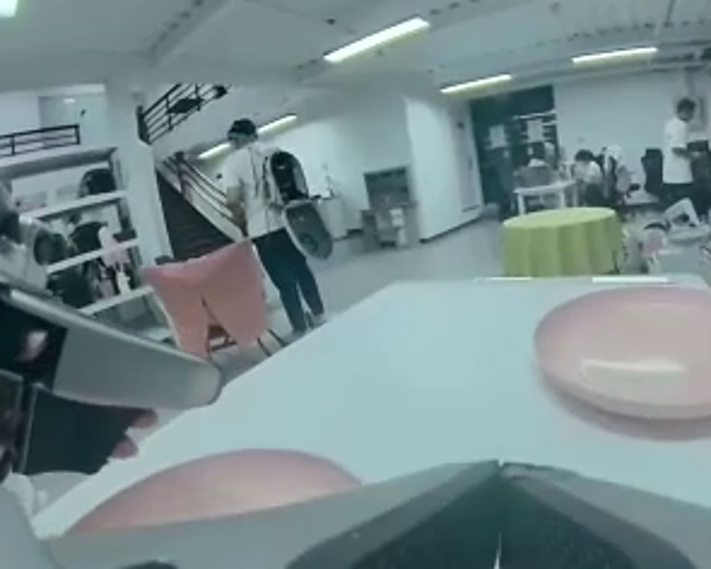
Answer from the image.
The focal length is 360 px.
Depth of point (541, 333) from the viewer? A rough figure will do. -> 34 centimetres.
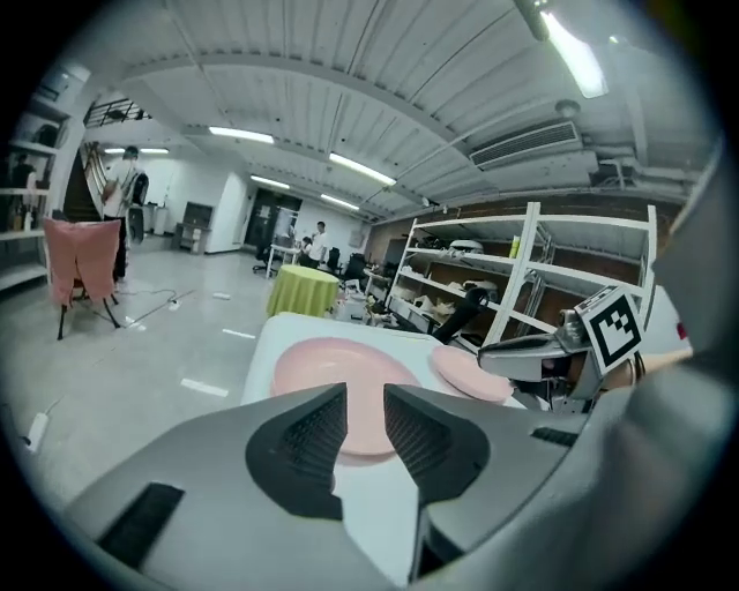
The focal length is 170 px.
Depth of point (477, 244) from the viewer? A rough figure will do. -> 189 centimetres.
